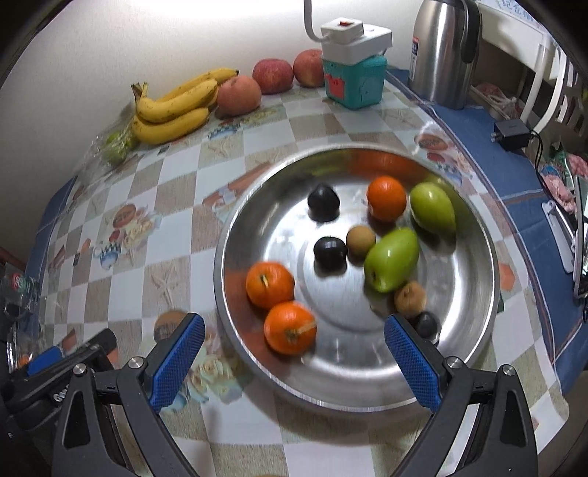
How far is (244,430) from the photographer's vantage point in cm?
13.8

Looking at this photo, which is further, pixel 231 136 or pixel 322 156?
pixel 231 136

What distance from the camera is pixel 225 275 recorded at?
0.542ft

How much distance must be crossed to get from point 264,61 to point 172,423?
1.737 ft

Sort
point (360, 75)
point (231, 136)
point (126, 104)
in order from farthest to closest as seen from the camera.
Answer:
1. point (126, 104)
2. point (231, 136)
3. point (360, 75)

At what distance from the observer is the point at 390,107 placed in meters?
0.278

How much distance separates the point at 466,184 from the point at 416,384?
0.811ft

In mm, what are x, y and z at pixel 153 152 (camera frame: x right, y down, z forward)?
(-247, -177, 314)

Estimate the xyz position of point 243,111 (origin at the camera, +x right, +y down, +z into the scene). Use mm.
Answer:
(-78, -223, 299)

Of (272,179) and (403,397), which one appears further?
(272,179)

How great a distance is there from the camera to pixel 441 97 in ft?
0.878

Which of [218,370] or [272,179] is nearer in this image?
[218,370]

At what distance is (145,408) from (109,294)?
25.3cm

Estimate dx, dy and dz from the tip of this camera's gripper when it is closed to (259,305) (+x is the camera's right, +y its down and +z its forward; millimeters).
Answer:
(-26, 3, 34)

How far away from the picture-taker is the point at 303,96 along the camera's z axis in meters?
0.315

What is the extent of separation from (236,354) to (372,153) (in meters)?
0.223

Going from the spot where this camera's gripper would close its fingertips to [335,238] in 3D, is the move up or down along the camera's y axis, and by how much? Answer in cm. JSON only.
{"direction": "up", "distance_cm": 4.8}

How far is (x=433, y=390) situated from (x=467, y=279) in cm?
14.5

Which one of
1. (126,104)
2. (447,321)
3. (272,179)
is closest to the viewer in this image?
(447,321)

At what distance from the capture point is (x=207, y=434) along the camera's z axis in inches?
5.39

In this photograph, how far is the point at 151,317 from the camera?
19.1 cm

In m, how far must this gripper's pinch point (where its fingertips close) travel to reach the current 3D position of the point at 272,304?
0.035

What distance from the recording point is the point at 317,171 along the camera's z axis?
0.697 ft

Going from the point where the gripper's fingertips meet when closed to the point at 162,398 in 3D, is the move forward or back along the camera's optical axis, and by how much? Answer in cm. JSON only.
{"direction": "back", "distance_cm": 7.2}

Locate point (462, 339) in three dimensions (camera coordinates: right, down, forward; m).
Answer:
(0.131, 0.068, 0.129)

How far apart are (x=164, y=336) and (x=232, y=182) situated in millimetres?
182

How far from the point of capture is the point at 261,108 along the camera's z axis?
1.029 feet
